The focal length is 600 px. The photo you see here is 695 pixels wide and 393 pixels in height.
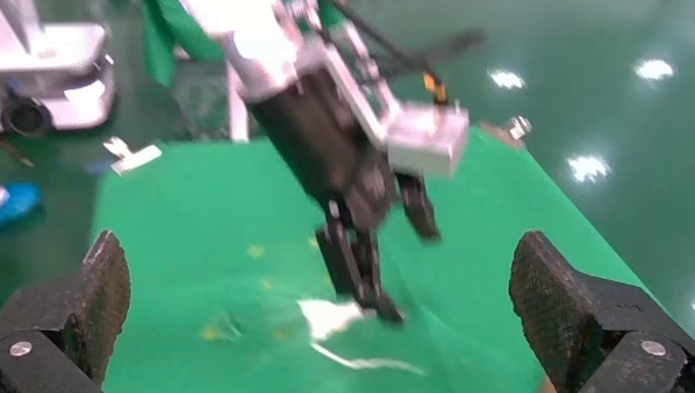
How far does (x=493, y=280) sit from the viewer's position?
27.97 inches

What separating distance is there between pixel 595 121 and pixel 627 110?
0.21m

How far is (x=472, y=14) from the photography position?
138.56 inches

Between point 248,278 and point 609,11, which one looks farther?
point 609,11

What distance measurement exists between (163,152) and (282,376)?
0.44 m

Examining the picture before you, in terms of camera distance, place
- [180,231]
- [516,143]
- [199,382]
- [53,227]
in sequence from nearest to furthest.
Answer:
[199,382] < [180,231] < [516,143] < [53,227]

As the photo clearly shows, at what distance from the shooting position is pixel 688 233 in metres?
2.12

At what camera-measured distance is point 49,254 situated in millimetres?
1896

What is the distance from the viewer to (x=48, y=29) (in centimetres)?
264.7

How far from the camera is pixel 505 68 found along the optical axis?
9.901 ft

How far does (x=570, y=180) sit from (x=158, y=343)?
201.6cm

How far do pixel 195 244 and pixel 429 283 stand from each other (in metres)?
0.29

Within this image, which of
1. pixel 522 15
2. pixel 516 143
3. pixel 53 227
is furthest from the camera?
pixel 522 15

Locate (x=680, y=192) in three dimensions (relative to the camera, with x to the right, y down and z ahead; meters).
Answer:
(1.201, -0.012, 2.300)

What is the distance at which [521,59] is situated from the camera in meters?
3.10

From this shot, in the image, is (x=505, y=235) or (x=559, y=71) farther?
(x=559, y=71)

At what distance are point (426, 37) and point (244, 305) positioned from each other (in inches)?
111.04

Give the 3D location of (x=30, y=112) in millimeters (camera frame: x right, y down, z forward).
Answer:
(-1336, -357, 2368)

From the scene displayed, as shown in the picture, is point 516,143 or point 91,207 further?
point 91,207

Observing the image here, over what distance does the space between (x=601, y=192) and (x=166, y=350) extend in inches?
79.46

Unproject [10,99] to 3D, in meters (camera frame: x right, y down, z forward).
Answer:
(-1.406, -0.405, 2.332)

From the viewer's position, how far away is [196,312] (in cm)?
63.6

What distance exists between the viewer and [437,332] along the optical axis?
25.21 inches
